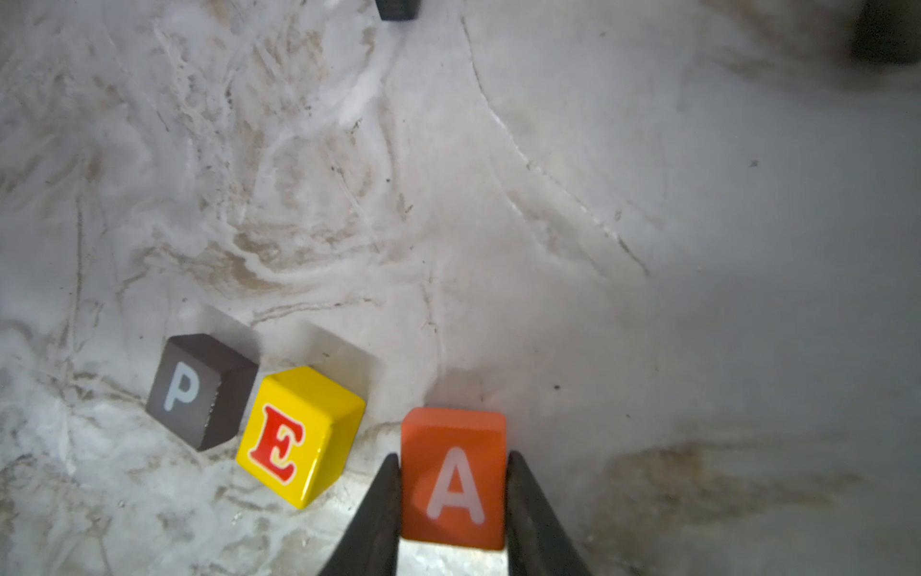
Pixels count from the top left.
[INFO] the block at <452, 442> real width: 2.8 cm
